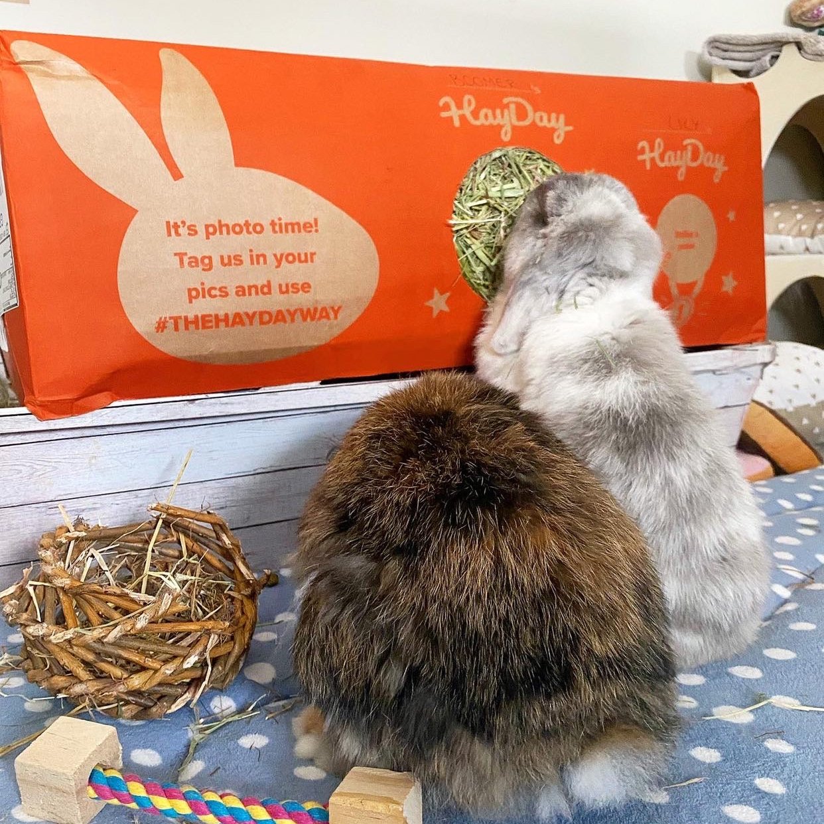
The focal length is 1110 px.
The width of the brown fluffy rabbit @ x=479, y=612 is 7.5 in.
